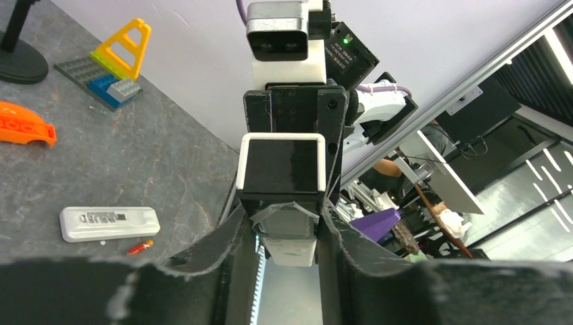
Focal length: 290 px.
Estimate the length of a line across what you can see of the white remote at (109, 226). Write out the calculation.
True size ≈ 4.8 cm
Endpoints: (109, 207), (109, 239)
Size in pixels = 239 − 207 = 32 px
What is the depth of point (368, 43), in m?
0.77
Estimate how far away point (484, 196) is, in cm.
415.2
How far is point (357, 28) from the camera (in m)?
0.75
